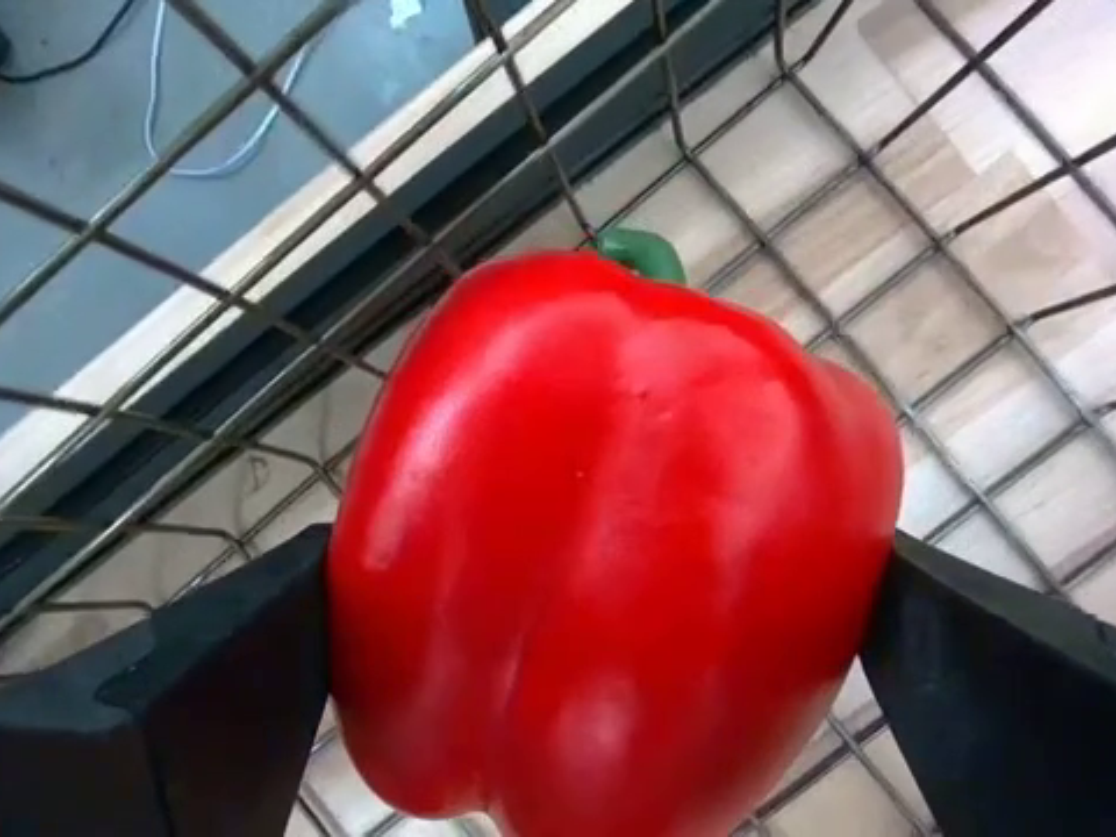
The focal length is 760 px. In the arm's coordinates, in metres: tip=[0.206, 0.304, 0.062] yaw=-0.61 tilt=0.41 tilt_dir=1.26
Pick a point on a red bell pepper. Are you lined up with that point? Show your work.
Red bell pepper: at (607, 535)
Where the gripper would land: (599, 556)
Error right in the image: about 0.002 m
Error up in the image: about 0.006 m
Image right, in the arm's axes = (cos(yaw), sin(yaw)) = (cos(-0.61), sin(-0.61)) = (0.820, -0.573)
Image up, in the arm's axes = (-sin(yaw), cos(yaw)) = (0.573, 0.820)
Move = error right * image right + error up * image up = 0.002 * (0.820, -0.573) + 0.006 * (0.573, 0.820) = (0.005, 0.004) m
Target = tip + move = (0.206, 0.304) + (0.005, 0.004) = (0.211, 0.308) m
Distance to move = sqrt(0.005^2 + 0.004^2) = 0.006 m
Lined up (within 0.02 m)? 0.006 < 0.02, so yes
